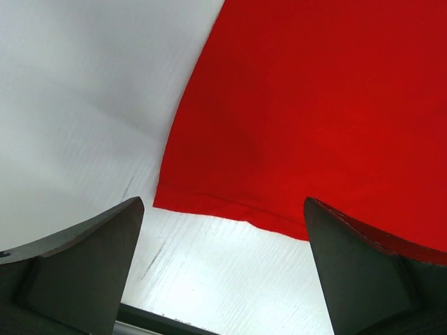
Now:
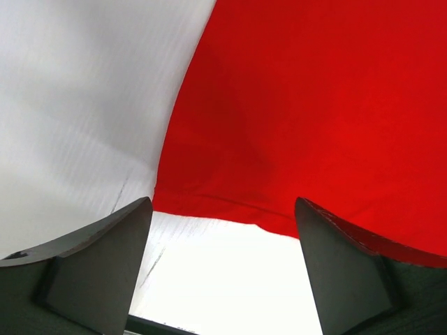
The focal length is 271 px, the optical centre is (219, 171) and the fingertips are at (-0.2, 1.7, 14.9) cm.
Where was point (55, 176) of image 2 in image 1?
[66, 174]
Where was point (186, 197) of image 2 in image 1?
[185, 195]
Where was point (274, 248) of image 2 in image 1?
[266, 244]
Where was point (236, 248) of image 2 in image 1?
[230, 244]
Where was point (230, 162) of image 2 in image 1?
[224, 164]
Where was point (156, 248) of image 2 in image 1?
[156, 242]
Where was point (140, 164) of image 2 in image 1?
[144, 164]
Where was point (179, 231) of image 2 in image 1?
[178, 227]
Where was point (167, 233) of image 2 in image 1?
[167, 228]
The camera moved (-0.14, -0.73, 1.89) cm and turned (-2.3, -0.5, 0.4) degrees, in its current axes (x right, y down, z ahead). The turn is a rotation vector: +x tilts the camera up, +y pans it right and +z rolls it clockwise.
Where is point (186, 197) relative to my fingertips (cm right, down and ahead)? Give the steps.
Match in image 1: (185, 195)
Lens distortion: small
Corrected for the turn = (185, 195) rotated by (2.3, 0.5, -0.4) degrees = (188, 184)
Disparity in y = 184 - 197 = -13 px
Pixels from centre = 184 - 171 = 13 px
Depth = (focal length · move down - pixels from centre · move ahead) / disparity = (271 · (-0.73) - 13 · 1.89) / (-13) = (-197.83 - 24.57) / (-13) = -222.4 / (-13) = 17.1 cm
Right of the camera = (x - centre x) · depth / focal length = (186 - 219) · 17.1 / 271 = -2.1 cm
Down from the camera = (y - centre y) · depth / focal length = (197 - 171) · 17.1 / 271 = 1.6 cm
Offset = (right, down, depth) - fingertips = (-2.1, 1.6, 17.1) - (-0.2, 1.7, 14.9) = (-1.9, -0.1, 2.2) cm
Between the fingers? maybe
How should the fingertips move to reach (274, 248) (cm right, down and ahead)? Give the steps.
Match in image 1: (266, 244)
Lens distortion: small
Corrected for the turn = (266, 244) rotated by (2.3, 0.5, -0.4) degrees = (268, 232)
Disparity in y = 232 - 248 = -16 px
Pixels from centre = 232 - 171 = 61 px
Depth = (focal length · move down - pixels from centre · move ahead) / disparity = (271 · (-0.73) - 61 · 1.89) / (-16) = (-197.83 - 115.29) / (-16) = -313.12 / (-16) = 19.6 cm
Right of the camera = (x - centre x) · depth / focal length = (274 - 219) · 19.6 / 271 = 4.0 cm
Down from the camera = (y - centre y) · depth / focal length = (248 - 171) · 19.6 / 271 = 5.6 cm
Offset = (right, down, depth) - fingertips = (4.0, 5.6, 19.6) - (-0.2, 1.7, 14.9) = (4.2, 3.9, 4.7) cm
Between the fingers? no
